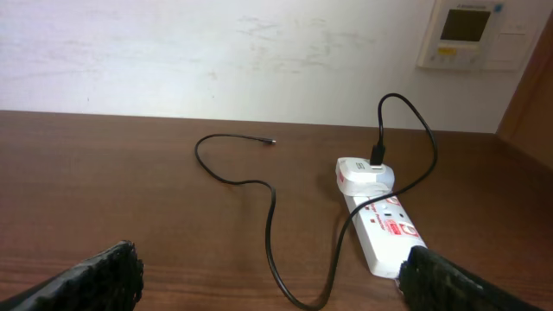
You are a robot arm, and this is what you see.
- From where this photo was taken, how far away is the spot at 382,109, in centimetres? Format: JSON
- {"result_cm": 62.2}
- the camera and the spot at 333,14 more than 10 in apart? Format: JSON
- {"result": true}
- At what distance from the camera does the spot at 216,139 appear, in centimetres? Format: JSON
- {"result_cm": 54.1}
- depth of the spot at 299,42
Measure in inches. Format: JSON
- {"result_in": 21.6}
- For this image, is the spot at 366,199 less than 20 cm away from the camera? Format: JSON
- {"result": false}
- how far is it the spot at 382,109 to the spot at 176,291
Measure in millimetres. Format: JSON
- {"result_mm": 541}
